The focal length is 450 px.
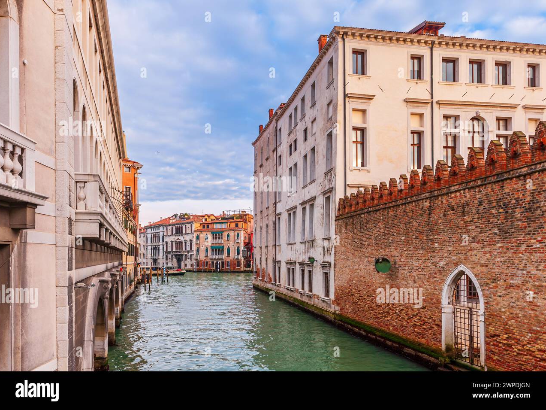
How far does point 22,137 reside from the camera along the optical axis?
12.9ft

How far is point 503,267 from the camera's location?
8.28 meters

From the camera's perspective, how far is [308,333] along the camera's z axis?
15.6 metres

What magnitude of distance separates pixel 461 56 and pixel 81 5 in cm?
1523

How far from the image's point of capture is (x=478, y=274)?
895cm

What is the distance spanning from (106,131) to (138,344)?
6.75 meters

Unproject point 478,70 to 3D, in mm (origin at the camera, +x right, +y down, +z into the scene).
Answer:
(8424, -5510, 18582)

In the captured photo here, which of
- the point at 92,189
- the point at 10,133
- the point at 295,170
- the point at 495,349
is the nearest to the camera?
the point at 10,133

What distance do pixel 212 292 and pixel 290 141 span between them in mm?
14353

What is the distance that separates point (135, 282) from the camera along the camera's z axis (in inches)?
1549

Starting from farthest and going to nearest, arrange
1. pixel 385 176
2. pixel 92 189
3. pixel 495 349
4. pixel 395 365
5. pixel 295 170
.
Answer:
pixel 295 170 > pixel 385 176 > pixel 395 365 > pixel 495 349 > pixel 92 189

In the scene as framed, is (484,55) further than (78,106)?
Yes

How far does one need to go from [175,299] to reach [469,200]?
2269 cm

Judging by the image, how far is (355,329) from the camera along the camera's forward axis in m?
14.8

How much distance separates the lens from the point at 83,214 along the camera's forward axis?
5.89 meters

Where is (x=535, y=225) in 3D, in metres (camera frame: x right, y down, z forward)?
(4.33, 0.33, 7.49)

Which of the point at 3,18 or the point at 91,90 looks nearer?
the point at 3,18

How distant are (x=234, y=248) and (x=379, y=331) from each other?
5556cm

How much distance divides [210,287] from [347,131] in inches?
995

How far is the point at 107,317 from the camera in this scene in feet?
33.4

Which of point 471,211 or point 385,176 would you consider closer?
point 471,211

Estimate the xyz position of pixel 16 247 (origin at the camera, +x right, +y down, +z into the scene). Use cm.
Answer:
(-235, 38, 415)

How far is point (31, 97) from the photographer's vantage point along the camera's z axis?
4.59 m
